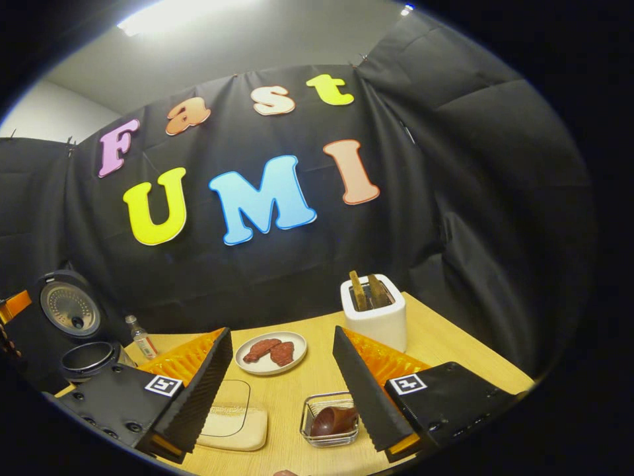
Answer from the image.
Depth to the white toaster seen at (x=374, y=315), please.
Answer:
~35.2 cm
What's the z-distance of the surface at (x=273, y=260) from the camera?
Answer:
~74.6 cm
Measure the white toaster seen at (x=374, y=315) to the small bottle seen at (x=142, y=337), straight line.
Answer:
~69.0 cm
